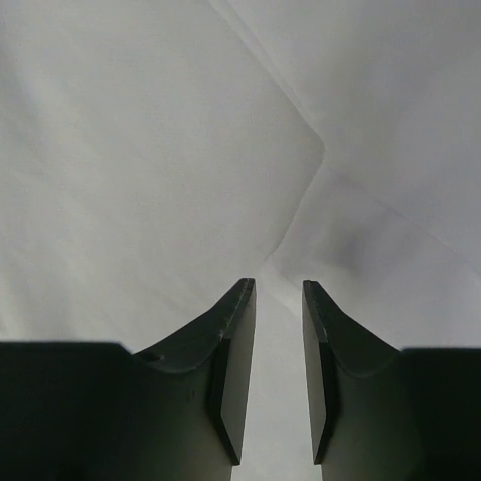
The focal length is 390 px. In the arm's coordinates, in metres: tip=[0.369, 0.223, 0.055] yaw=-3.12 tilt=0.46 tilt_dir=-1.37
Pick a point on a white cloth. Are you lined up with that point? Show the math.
White cloth: pixel (398, 152)
Where the gripper would land: (284, 245)
Error right in the picture ≈ 0.046 m
Error up in the picture ≈ 0.044 m
Picture right, in the arm's axes = (cos(yaw), sin(yaw)) = (cos(-3.12), sin(-3.12)) = (-1.000, -0.022)
Picture up, in the arm's axes = (-sin(yaw), cos(yaw)) = (0.022, -1.000)
Move = error right * picture right + error up * picture up = 0.046 * (-1.000, -0.022) + 0.044 * (0.022, -1.000) = (-0.045, -0.045) m
Goal = tip + move = (0.369, 0.223) + (-0.045, -0.045) = (0.324, 0.178) m
Distance to move = sqrt((-0.045)^2 + (-0.045)^2) = 0.064 m
Lined up (within 0.02 m)? 0.064 >= 0.02, so no
